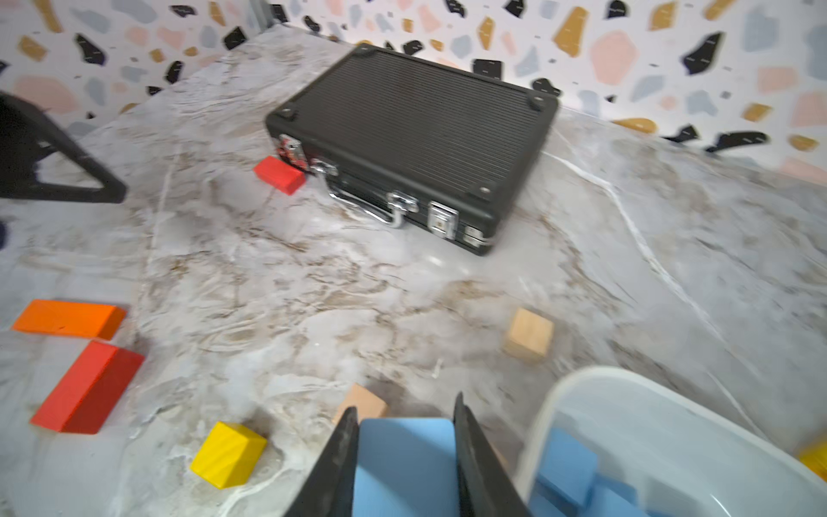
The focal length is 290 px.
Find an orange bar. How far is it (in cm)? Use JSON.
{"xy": [84, 324], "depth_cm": 26.7}
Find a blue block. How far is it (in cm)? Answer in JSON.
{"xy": [567, 471], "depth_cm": 17.9}
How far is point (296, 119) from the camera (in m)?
0.334
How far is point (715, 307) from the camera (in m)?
0.267
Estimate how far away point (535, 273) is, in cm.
29.1
